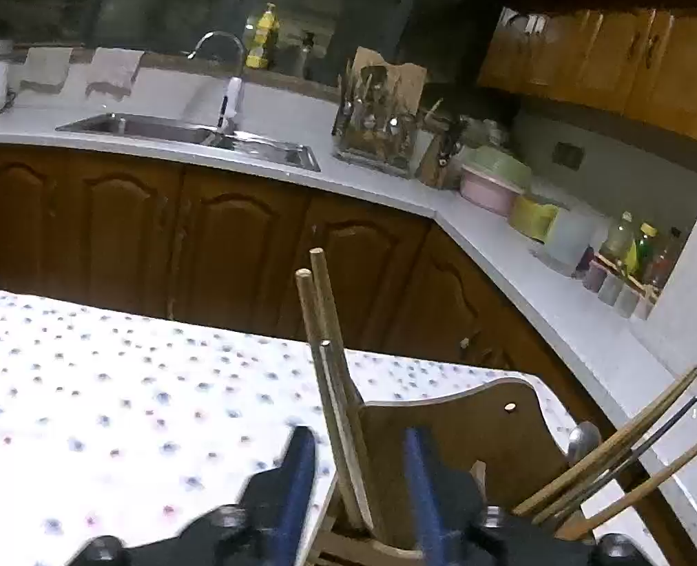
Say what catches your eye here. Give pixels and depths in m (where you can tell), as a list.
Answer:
- utensil rack (377,126): 1.423 m
- dotted tablecloth (54,428): 0.276 m
- sink (191,135)

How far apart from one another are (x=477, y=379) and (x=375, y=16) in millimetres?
1635

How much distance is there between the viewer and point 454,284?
41.05 inches

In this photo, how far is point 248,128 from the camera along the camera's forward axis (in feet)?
4.998

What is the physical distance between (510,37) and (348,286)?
1.216m

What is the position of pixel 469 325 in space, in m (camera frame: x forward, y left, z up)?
(0.942, -0.276, -0.094)

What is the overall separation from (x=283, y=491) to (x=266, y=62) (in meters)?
1.660

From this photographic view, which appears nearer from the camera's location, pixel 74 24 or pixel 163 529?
pixel 163 529

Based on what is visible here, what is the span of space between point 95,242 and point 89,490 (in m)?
1.042

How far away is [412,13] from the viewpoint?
1.579 meters

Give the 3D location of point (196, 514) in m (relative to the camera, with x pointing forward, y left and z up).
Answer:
(0.261, 0.112, -0.164)

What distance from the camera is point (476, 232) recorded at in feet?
3.728

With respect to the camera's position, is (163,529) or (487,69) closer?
(163,529)

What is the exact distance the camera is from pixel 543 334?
0.682 m

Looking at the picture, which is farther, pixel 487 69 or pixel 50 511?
pixel 487 69

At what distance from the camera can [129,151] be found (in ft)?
3.243

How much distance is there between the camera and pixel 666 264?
910mm

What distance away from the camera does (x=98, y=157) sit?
3.218 feet
